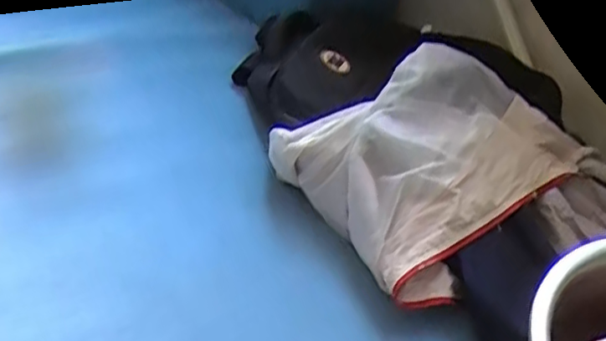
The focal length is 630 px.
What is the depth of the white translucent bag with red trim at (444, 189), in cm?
83.1
